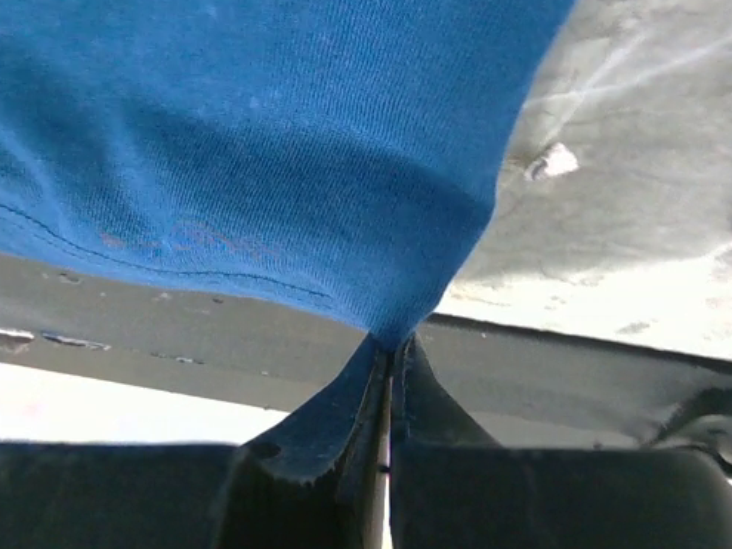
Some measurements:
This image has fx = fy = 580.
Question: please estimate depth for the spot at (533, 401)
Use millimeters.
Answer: 219 mm

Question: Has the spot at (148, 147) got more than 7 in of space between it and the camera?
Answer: no

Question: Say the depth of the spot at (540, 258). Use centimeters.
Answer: 14.1 cm

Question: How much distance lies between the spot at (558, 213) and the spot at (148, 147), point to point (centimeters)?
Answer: 8.7 cm

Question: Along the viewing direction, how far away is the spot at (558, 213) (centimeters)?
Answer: 12.5 cm

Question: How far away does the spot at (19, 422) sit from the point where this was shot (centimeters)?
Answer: 44.2 cm

